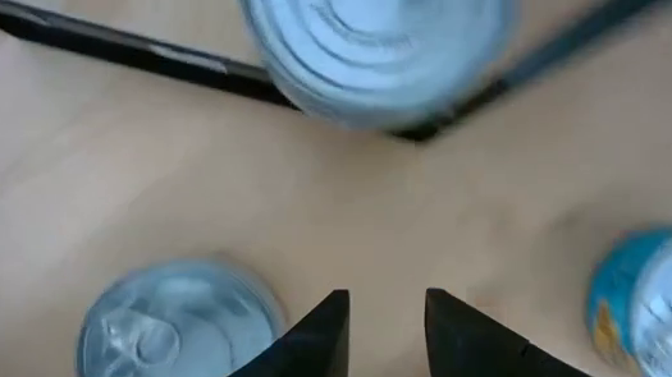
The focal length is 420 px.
- offset to the blue-label tin seen at (663, 308), gripper frame (cm; count right and up and forward as positive): (13.8, -4.0, 6.8)
- offset from gripper axis to the round silver-lidded tin seen at (181, 323) (cm; positive means right and up): (-7.7, -4.2)
- forward TCP travel left to the round silver-lidded tin seen at (181, 323) (cm): 5.7
